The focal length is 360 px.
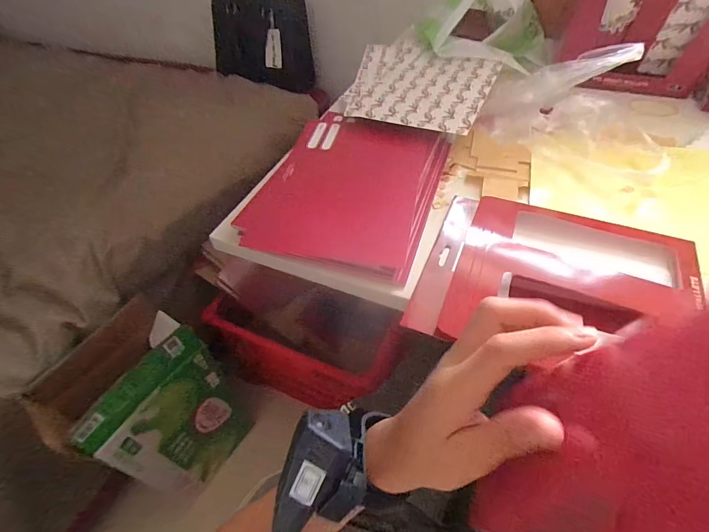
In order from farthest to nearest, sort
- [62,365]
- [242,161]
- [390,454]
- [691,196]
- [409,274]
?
[242,161], [62,365], [691,196], [409,274], [390,454]

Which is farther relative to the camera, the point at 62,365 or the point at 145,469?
the point at 145,469

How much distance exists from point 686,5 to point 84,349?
96.3 centimetres

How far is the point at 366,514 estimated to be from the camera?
0.33m

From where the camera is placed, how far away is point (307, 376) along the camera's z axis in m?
0.70

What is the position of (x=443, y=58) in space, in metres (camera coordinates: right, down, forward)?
(0.151, -0.350, 0.611)

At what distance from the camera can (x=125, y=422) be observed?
47.9 centimetres

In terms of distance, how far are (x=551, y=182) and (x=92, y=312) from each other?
644mm

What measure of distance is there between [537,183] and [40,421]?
0.74m

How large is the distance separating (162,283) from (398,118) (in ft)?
1.57

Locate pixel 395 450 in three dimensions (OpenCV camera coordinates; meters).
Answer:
(0.024, 0.110, 0.215)

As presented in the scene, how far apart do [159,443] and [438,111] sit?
0.65m

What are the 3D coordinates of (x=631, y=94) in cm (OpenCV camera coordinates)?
(45.2, -27.9, 58.9)

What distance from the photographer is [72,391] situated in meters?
0.52

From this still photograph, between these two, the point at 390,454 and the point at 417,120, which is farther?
the point at 417,120

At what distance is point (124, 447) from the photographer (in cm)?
49.4

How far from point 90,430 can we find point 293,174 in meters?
0.40

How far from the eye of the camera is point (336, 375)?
70.6 centimetres

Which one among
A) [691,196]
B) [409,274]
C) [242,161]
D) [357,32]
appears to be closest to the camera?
[409,274]

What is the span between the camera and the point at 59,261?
1.723 ft

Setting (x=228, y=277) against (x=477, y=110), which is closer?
(x=477, y=110)

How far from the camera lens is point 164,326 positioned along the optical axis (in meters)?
0.62

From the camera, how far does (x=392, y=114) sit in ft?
1.65
